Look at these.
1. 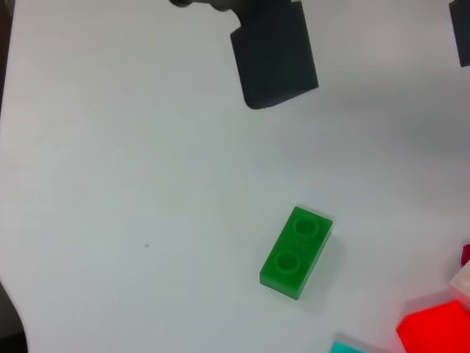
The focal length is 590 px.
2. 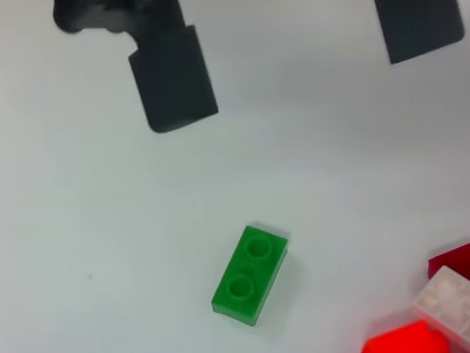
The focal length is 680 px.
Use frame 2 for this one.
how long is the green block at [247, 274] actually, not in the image 3.3 cm
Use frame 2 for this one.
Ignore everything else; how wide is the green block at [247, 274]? 1.6 cm
